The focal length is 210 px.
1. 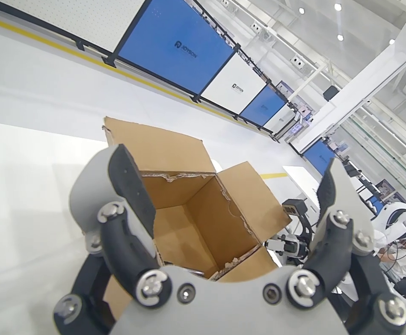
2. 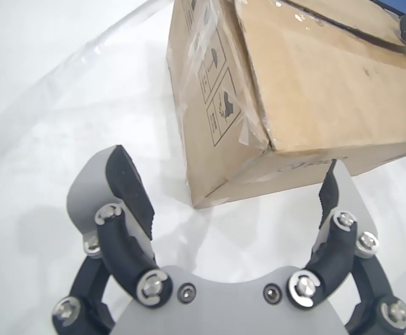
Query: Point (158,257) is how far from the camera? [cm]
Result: 21
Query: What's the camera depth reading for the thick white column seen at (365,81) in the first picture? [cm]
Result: 381
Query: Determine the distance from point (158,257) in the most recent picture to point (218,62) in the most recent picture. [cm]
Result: 19
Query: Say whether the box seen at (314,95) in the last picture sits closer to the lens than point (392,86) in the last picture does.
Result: yes
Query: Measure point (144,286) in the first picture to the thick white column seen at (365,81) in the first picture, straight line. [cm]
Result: 549
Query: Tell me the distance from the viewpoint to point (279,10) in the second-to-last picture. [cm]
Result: 554
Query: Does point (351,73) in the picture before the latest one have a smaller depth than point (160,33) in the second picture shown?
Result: no
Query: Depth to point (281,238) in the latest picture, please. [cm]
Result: 25
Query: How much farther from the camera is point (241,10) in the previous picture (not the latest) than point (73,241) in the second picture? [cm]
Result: 534
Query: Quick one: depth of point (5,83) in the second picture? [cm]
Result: 23
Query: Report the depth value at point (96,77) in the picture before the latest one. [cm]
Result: 197
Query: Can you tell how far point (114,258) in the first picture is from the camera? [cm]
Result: 8
